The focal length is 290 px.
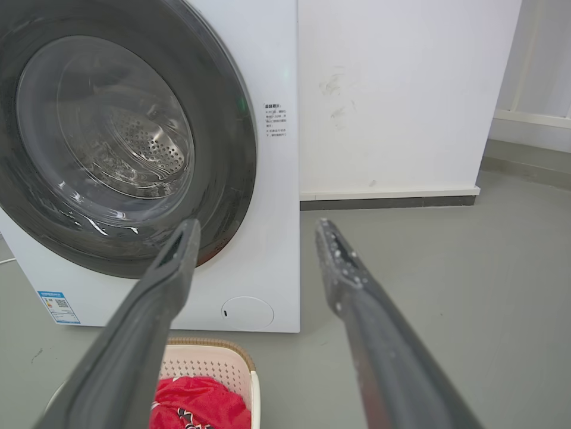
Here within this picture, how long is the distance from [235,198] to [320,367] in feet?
1.38

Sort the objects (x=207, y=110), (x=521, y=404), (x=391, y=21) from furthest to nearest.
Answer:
(x=391, y=21)
(x=521, y=404)
(x=207, y=110)

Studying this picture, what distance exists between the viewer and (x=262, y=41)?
1.229 feet

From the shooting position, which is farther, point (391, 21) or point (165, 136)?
point (391, 21)

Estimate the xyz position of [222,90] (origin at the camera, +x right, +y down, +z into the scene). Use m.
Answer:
(-0.079, -0.155, 0.358)

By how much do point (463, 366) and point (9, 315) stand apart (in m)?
1.17

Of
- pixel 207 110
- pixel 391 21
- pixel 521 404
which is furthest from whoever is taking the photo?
pixel 391 21

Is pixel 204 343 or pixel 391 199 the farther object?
pixel 391 199

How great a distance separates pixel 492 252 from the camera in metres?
0.93

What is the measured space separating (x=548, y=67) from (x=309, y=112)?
1.01 meters

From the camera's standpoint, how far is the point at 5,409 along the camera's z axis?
1.730 ft

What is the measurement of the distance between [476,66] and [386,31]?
0.30 metres

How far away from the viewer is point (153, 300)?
0.257 feet

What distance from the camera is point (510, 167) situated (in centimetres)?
135.8

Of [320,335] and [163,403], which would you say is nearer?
[163,403]

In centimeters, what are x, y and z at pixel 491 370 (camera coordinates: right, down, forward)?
(40.7, 31.0, 61.4)

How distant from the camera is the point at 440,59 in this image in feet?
3.02

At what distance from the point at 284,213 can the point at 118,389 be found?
1.467 feet

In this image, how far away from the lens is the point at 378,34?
888 mm

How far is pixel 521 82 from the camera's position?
1.28 metres

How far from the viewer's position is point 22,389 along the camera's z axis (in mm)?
565

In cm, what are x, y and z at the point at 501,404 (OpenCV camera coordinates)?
(39.0, 34.4, 55.5)

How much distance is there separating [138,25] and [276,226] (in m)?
0.35
